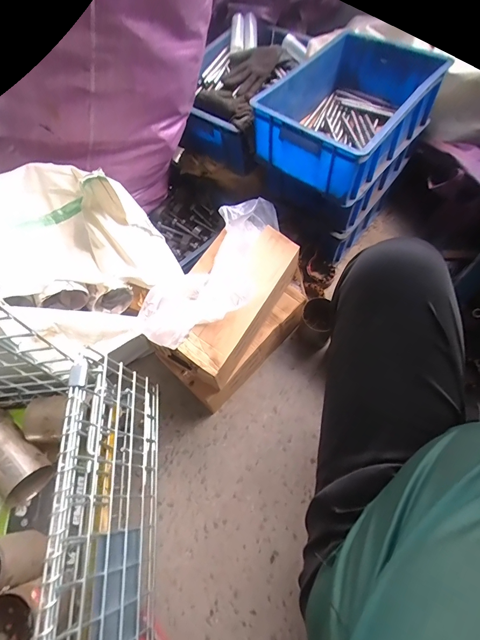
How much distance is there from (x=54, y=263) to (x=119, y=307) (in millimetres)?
158

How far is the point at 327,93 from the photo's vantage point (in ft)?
3.172

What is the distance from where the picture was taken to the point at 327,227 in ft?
3.044

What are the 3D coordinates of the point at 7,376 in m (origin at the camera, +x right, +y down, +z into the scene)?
(-0.407, 0.099, 0.608)

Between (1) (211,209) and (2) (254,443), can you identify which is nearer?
(2) (254,443)

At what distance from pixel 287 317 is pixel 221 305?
0.709ft

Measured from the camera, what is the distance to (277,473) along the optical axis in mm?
802

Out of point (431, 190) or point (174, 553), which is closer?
point (174, 553)

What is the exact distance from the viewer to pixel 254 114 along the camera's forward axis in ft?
2.560

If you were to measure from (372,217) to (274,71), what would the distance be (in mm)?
506

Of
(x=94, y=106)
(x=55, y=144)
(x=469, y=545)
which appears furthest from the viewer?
(x=55, y=144)

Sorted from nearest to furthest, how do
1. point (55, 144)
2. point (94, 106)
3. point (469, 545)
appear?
1. point (469, 545)
2. point (94, 106)
3. point (55, 144)

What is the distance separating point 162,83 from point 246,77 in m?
0.383

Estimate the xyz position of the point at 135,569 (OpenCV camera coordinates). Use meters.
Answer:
(-0.173, 0.414, 0.575)

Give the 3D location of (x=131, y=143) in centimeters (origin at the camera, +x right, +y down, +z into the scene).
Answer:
(-23.3, -37.7, 74.1)

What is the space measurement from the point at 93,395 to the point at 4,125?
1.805 feet

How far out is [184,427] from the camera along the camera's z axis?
34.32 inches

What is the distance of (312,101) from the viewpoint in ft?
3.103

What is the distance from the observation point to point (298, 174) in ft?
2.669

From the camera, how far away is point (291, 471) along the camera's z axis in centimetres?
80.3

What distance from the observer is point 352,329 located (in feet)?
1.516

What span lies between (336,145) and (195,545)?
88.0cm

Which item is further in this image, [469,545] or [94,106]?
[94,106]
